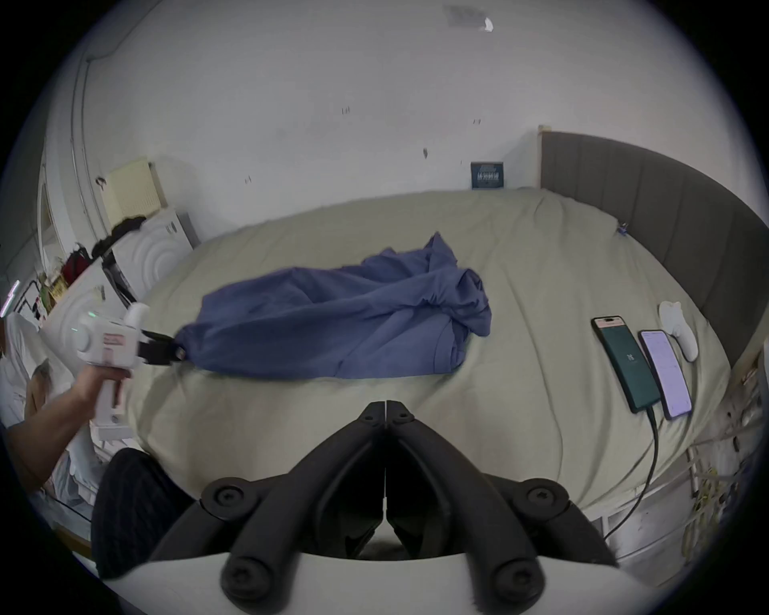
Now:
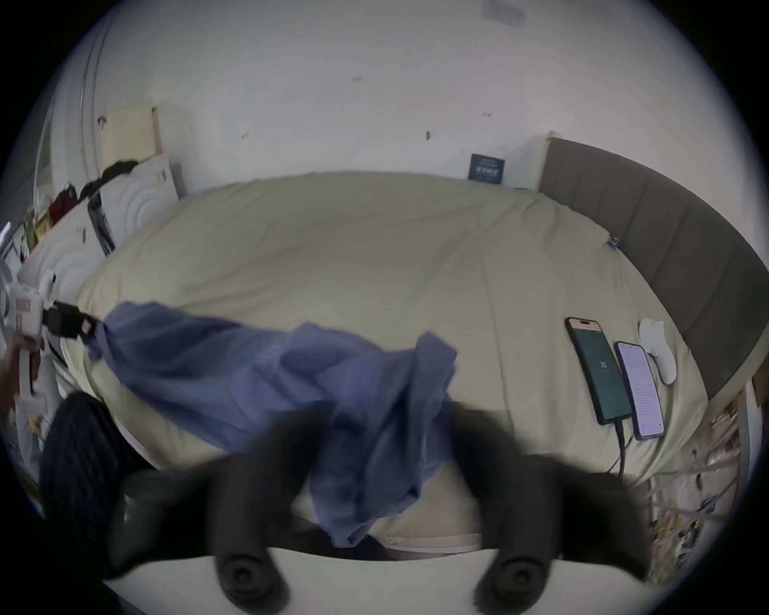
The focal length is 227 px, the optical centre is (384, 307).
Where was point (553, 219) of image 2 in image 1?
[562, 216]
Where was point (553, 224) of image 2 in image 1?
[563, 222]
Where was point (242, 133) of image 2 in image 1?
[244, 178]
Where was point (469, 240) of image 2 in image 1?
[491, 258]
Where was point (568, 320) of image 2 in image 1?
[594, 320]
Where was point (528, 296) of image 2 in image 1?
[555, 305]
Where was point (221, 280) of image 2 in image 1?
hidden
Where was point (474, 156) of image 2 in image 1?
[473, 165]
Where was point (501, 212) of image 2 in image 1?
[512, 220]
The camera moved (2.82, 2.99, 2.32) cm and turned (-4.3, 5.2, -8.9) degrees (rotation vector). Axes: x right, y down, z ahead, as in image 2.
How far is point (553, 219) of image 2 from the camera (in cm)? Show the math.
Match in image 1: (562, 216)
Lens distortion: too large to triangulate
Depth ≈ 52.4 cm
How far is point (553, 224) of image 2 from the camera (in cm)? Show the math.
Match in image 1: (563, 222)
Lens distortion: too large to triangulate
Depth ≈ 49.9 cm
